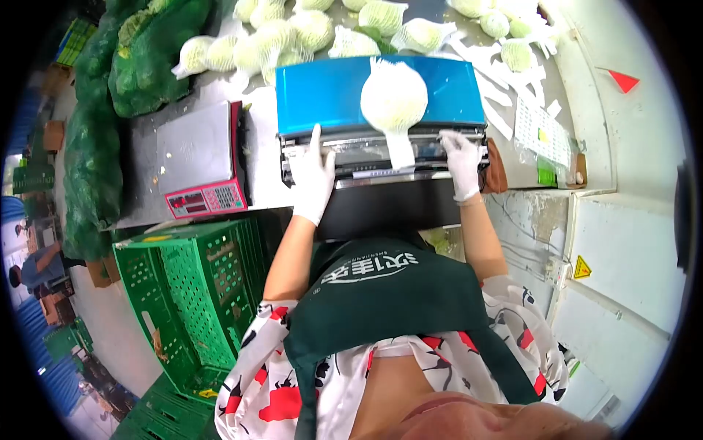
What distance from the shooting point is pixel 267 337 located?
25.0 centimetres

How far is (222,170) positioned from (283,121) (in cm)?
20.8

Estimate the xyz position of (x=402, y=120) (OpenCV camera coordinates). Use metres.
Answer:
(0.097, -0.171, 0.361)

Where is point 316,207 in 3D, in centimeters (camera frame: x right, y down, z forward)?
(-5.4, -1.9, 39.9)

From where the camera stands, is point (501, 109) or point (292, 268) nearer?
point (292, 268)

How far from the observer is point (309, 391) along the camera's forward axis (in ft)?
0.558

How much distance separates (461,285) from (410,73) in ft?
1.169

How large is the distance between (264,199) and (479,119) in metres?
0.623

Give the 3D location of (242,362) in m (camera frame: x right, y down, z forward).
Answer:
(-0.122, 0.168, 0.204)

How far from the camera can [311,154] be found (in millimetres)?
405

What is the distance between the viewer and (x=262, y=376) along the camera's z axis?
19.1 centimetres

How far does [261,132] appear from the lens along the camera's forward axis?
59.3cm

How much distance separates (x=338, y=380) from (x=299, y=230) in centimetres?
26.8

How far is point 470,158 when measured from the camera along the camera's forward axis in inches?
14.47

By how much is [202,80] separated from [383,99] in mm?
658

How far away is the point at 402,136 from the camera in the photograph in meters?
0.402

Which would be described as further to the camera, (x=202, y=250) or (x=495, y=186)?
(x=495, y=186)

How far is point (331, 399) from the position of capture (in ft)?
0.532

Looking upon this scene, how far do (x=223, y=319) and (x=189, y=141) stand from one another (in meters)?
0.474

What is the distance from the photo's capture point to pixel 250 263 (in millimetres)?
602
